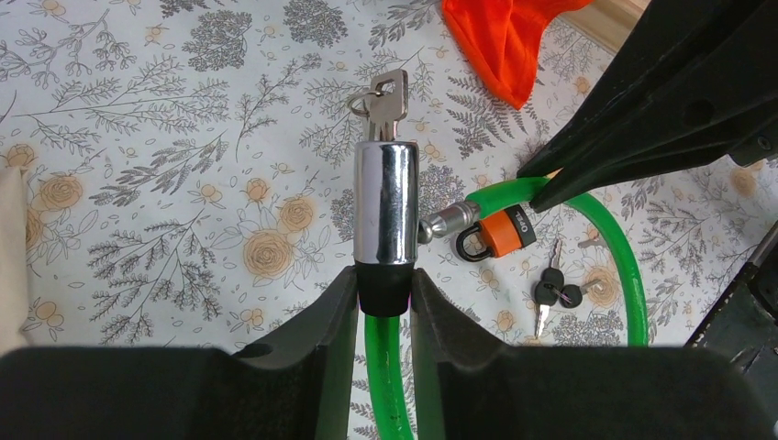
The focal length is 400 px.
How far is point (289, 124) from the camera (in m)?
0.35
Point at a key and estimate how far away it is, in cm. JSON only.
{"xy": [390, 103], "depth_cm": 13.0}
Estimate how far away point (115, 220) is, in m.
0.30
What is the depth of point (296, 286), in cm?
32.7
